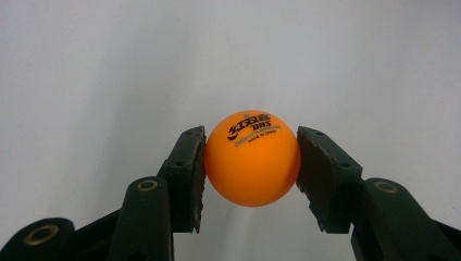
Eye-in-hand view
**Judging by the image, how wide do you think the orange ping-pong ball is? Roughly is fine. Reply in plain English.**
To grasp the orange ping-pong ball, the gripper must open about 34 millimeters.

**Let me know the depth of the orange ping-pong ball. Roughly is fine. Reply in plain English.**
From the lens, the orange ping-pong ball is about 76 millimeters away.

